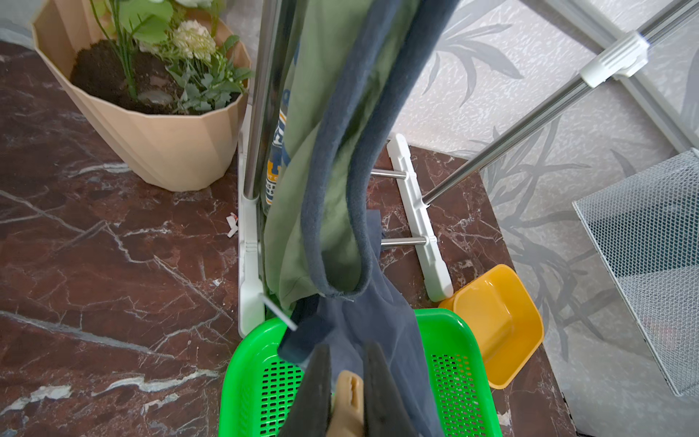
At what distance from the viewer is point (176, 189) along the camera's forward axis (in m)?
0.39

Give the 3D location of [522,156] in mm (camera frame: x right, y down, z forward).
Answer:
(538, -175, 752)

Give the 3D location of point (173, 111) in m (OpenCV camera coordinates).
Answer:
(-0.227, -0.130, 0.319)

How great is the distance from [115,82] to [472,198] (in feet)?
2.61

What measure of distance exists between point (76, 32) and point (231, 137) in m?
0.19

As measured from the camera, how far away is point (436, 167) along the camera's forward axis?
72.0 centimetres

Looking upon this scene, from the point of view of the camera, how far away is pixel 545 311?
0.67 meters

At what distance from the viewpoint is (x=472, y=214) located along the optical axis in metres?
0.70

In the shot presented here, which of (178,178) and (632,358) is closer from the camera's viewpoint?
(178,178)

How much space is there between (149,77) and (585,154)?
912mm

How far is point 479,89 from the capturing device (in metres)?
0.62

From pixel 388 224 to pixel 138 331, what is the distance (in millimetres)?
453

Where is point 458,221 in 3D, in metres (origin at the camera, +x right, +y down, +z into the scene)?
(0.300, 0.009, 0.663)

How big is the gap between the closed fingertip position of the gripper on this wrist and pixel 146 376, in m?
0.35

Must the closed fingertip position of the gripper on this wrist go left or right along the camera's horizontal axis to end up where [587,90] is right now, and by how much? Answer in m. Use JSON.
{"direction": "right", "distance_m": 0.300}

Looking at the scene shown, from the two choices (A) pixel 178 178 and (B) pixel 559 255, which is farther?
(B) pixel 559 255

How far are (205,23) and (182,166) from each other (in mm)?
174

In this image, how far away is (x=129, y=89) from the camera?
0.990 feet

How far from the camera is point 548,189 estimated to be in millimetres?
683

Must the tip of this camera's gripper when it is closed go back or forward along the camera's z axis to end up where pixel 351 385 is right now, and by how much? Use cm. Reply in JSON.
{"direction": "back", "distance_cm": 2.1}

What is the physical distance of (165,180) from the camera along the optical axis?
35.2 cm

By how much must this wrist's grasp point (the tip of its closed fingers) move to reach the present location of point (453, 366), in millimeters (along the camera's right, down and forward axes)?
(180, 186, 320)

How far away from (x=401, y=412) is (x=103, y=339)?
0.40m

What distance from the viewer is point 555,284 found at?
0.65m

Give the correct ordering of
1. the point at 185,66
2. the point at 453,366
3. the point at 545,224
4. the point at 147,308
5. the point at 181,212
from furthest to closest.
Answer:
the point at 545,224
the point at 453,366
the point at 181,212
the point at 147,308
the point at 185,66

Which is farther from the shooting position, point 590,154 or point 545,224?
point 545,224

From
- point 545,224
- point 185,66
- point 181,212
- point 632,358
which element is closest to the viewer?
point 185,66
